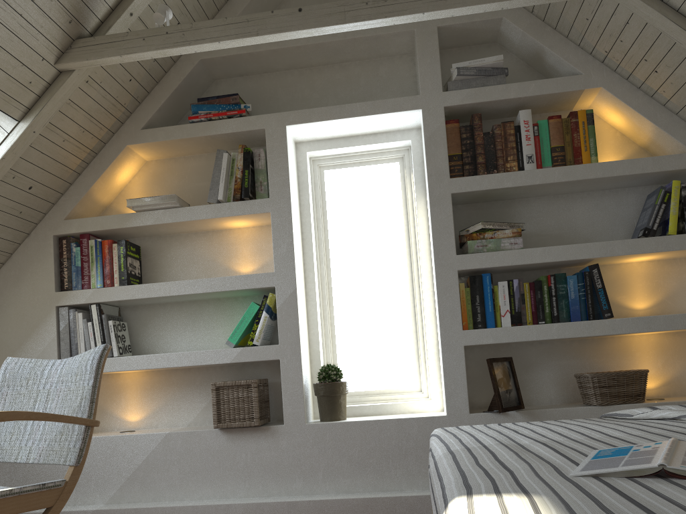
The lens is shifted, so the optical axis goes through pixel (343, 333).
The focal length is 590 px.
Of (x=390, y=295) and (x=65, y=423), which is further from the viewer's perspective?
(x=390, y=295)

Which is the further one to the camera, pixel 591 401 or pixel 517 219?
pixel 517 219

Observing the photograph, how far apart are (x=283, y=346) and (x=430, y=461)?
1118mm

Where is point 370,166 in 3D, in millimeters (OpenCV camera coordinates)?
(135, -830, 2935)

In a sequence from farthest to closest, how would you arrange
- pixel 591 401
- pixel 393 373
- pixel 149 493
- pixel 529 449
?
1. pixel 393 373
2. pixel 149 493
3. pixel 591 401
4. pixel 529 449

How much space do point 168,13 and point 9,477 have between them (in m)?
2.11

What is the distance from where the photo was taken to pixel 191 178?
288cm

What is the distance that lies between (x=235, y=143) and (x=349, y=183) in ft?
1.91

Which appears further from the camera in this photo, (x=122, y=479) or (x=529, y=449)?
(x=122, y=479)

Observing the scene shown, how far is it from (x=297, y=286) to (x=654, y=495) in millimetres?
1920

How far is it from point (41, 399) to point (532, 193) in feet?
6.87

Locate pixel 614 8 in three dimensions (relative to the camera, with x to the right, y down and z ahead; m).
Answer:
(0.99, -1.19, 2.16)

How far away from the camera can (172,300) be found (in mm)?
2805

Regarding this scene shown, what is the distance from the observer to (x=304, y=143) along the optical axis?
2816 mm

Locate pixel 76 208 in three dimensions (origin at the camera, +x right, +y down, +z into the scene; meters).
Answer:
(-1.24, -0.58, 2.74)

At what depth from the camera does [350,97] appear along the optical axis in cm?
280

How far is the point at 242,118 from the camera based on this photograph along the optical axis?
8.69 feet

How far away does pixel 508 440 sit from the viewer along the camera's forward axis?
4.99ft

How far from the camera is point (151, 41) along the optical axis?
2.15m

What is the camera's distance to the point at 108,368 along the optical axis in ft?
8.73

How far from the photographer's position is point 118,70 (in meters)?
2.46

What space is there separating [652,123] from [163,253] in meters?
2.25

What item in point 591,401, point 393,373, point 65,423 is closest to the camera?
point 65,423
